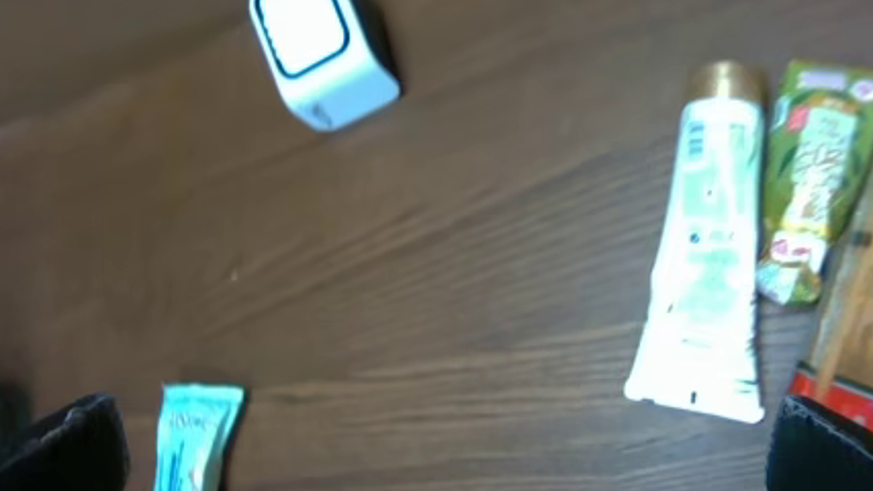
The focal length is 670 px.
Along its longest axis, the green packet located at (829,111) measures 0.136m.
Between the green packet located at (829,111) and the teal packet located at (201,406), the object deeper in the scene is the teal packet.
